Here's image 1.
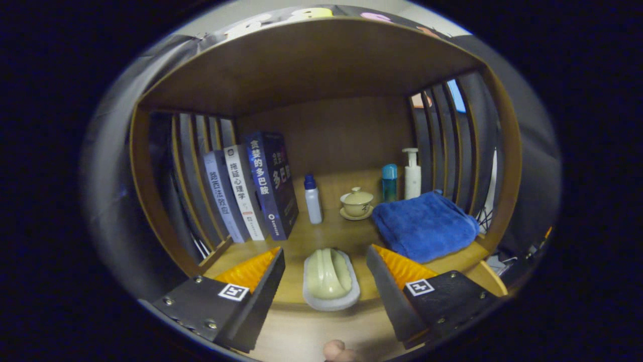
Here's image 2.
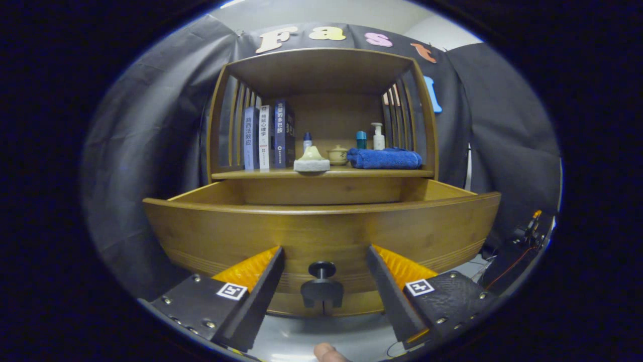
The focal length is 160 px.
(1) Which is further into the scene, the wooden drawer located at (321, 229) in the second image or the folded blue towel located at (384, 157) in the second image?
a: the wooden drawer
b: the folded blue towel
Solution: b
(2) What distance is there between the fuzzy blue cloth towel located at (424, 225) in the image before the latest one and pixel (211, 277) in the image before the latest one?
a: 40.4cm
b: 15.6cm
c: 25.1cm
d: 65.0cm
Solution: a
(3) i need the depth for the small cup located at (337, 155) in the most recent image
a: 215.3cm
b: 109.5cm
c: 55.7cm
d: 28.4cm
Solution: c
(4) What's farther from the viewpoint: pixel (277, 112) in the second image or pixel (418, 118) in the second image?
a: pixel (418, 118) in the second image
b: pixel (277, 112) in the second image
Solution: a
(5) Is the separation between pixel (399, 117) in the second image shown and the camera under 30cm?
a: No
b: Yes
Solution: a
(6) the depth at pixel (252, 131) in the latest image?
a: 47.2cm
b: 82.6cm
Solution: a
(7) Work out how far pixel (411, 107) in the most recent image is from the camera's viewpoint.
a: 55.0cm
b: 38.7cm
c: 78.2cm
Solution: b
